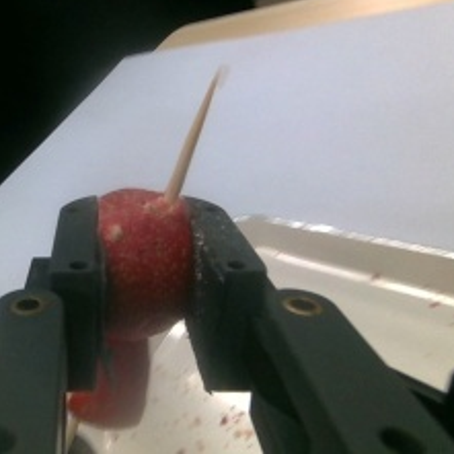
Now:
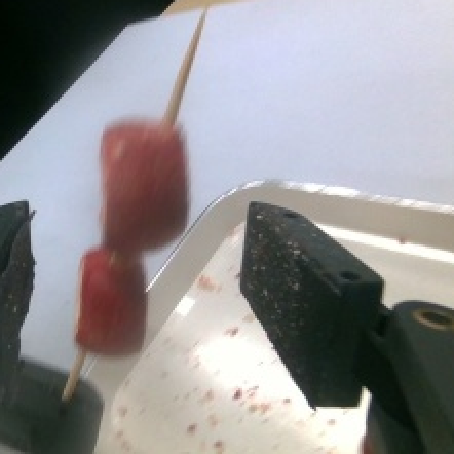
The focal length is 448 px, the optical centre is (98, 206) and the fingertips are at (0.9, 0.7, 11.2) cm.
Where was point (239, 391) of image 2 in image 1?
[225, 417]
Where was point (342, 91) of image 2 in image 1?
[326, 131]
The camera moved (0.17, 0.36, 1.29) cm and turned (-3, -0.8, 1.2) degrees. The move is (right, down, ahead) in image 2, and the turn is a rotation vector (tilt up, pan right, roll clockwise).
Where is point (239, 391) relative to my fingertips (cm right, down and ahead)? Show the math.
In image 1: (225, 417)
Lens distortion: small
Corrected for the turn = (225, 417) rotated by (3, 0.8, -1.2) degrees = (233, 387)
Parallax in x = 233 − 239 = -6 px, too small to triangulate
Depth ≈ 17.6 cm
Right of the camera = (x − centre x) × depth / focal length = (239 − 98) × 17.6 / 448 = 5.5 cm
Down from the camera = (y − centre y) × depth / focal length = (391 − 206) × 17.6 / 448 = 7.3 cm
From the fingertips = (right, down, depth) − fingertips = (5.5, 7.3, 17.6) − (0.9, 0.7, 11.2) = (4.6, 6.6, 6.4) cm
Is that point where the fingertips would close? no
